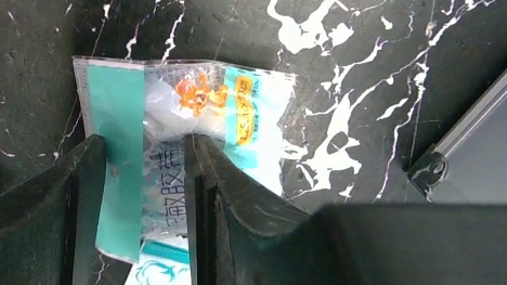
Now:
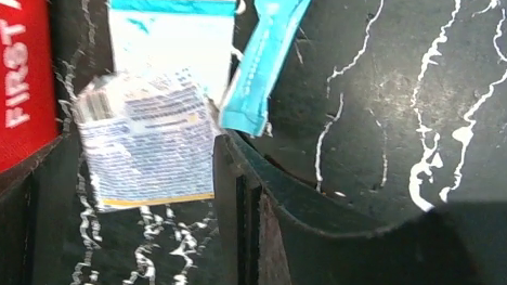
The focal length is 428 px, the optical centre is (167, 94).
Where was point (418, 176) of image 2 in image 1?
out of view
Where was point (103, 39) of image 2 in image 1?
[113, 279]
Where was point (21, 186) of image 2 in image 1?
on the gripper
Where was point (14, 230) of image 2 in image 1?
on the gripper
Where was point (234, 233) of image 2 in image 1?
on the gripper
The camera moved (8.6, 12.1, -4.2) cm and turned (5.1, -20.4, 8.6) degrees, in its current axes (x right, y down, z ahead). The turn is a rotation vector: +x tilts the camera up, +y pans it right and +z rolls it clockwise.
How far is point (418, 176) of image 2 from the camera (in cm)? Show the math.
Same point in image 1: out of view, so can't triangulate
Depth by eye: about 18.8 cm
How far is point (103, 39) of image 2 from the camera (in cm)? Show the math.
Same point in image 1: (113, 279)
Lens distortion: small
Corrected for the turn = (113, 279) rotated by (-5.1, 20.4, -8.6) degrees = (302, 328)
Disparity in y = 328 - 39 = 289 px
Pixels from centre = 328 - 94 = 234 px
Depth = (focal length * move down - pixels from centre * move ahead) / disparity = (428 * 12.1 - 234 * (-4.2)) / 289 = (5178.8 - (-982.8)) / 289 = 6161.6 / 289 = 21.3 cm
